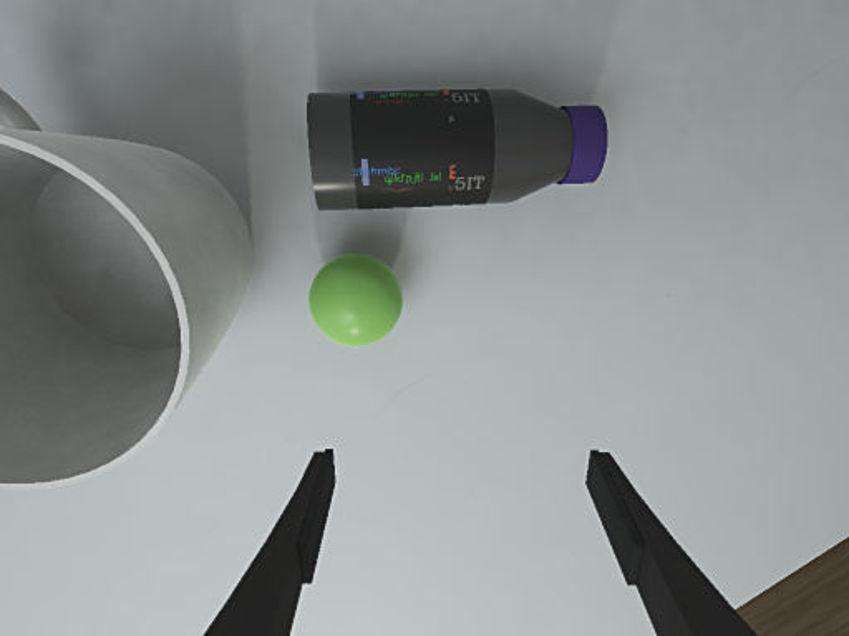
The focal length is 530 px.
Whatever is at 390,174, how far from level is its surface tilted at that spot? 21°
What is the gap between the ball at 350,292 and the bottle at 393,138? 19 mm
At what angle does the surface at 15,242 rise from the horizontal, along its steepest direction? 86°
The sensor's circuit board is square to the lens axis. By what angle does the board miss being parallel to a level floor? 19°
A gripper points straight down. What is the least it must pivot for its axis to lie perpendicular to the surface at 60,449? 89°
